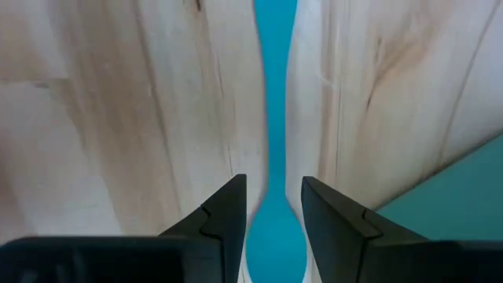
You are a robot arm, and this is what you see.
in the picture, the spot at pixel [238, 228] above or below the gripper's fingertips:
below
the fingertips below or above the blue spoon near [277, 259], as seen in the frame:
above
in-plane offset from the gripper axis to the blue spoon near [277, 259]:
right: 1 cm; down: 7 cm
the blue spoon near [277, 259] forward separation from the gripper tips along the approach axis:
3 cm
